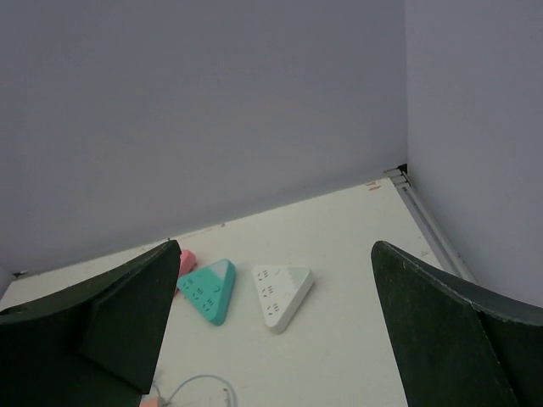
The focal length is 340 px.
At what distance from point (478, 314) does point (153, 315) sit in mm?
100

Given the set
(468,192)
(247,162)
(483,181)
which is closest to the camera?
(483,181)

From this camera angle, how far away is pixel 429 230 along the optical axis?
0.709 metres

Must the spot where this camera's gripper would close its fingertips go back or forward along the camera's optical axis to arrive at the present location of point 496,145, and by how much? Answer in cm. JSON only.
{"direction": "forward", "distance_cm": 32.0}

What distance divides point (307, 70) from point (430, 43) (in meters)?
0.232

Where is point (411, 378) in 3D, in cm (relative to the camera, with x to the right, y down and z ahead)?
(4.3, 5.4, 10.6)

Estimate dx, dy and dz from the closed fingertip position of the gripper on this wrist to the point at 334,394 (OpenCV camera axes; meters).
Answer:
(0.090, 0.275, 0.372)

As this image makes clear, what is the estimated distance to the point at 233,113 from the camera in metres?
0.725

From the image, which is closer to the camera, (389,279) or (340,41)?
(389,279)

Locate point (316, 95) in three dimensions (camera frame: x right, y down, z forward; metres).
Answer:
(0.083, -0.245, 0.718)

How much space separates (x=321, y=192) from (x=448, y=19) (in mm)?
471

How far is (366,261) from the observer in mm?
680

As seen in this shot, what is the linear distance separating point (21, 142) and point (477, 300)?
89.7 cm

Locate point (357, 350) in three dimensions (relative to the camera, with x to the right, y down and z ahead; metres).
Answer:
(0.134, 0.239, 0.560)

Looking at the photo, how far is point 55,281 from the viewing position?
903 millimetres

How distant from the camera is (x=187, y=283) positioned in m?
0.725

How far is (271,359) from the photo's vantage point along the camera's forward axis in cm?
58.9

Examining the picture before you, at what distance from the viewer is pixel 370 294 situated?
0.626 metres

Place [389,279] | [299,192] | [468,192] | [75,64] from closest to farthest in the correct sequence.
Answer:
[389,279] < [468,192] < [75,64] < [299,192]

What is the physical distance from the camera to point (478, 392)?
7.2cm

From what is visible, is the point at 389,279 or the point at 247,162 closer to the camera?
the point at 389,279

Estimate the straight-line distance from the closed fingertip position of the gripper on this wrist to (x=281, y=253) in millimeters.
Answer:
615

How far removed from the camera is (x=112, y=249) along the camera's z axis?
957 mm

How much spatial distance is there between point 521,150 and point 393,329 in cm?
41.8

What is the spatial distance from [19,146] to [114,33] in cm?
34.7

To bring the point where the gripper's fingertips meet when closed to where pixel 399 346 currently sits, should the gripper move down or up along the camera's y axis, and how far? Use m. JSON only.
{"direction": "down", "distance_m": 0.031}

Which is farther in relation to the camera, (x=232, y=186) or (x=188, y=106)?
(x=232, y=186)
